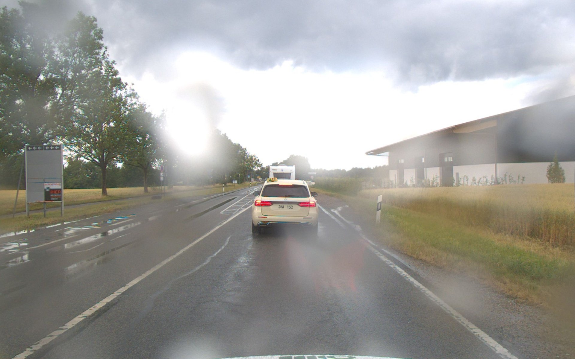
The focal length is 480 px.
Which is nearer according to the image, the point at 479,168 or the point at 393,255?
the point at 393,255

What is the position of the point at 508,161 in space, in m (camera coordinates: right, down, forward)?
(24.27, -1.61, 54.22)

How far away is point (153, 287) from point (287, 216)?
232 inches

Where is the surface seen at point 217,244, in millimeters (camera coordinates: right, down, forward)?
(-1716, 1492, 11069)

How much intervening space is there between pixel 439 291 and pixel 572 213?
7.60m

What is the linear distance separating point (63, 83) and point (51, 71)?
3.15 m

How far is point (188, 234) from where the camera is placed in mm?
13137

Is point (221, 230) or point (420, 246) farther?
point (221, 230)

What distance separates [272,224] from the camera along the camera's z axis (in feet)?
40.7

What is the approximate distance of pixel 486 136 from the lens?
189 feet

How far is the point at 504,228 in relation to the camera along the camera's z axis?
15617mm

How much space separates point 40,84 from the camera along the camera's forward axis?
32.8 meters

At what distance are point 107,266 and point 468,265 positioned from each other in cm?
623

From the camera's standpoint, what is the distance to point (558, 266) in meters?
7.37

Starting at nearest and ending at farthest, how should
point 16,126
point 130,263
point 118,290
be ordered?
point 118,290 < point 130,263 < point 16,126

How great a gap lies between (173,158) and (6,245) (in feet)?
204

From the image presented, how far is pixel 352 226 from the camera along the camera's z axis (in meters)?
15.4

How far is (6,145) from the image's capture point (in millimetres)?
29632

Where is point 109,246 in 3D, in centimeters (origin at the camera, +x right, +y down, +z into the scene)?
(-430, 158, 1135)

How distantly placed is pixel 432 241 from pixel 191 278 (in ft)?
17.9

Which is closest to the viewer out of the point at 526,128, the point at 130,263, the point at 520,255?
the point at 520,255

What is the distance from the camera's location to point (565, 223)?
12.8 m

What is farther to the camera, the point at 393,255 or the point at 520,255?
the point at 393,255
